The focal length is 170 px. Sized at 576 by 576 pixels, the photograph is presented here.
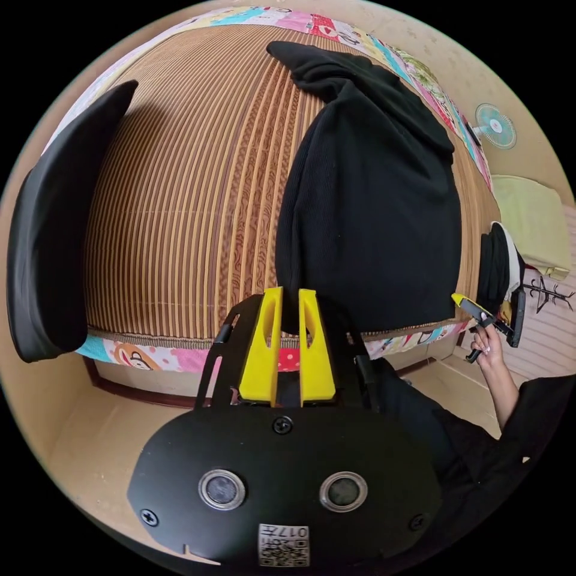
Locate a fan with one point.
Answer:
(495,125)

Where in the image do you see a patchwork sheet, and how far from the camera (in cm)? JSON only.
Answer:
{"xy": [150, 357], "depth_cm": 18.3}

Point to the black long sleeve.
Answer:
(371, 197)

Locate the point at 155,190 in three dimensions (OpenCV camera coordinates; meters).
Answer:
(-0.166, -0.127, 0.142)

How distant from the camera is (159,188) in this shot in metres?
0.145

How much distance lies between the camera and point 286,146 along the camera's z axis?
18.4cm

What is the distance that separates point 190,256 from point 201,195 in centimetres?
7.5

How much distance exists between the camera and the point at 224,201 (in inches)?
6.95

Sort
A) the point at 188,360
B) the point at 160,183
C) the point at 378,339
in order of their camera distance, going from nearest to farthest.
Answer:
the point at 160,183 → the point at 188,360 → the point at 378,339

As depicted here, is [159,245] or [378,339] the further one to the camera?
[378,339]

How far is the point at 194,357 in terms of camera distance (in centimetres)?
20.0

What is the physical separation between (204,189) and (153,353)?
0.228m

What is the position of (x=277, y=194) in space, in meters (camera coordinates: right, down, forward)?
(-0.018, -0.127, 0.193)

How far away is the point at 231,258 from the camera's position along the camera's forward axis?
19.1 centimetres

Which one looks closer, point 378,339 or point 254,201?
point 254,201

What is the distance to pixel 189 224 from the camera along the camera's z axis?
6.61 inches

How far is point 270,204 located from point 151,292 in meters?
0.185

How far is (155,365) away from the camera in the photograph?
190mm

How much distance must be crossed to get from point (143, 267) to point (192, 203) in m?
0.100

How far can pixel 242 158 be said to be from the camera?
0.560 ft

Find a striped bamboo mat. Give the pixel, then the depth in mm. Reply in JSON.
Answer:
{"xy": [192, 197], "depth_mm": 162}
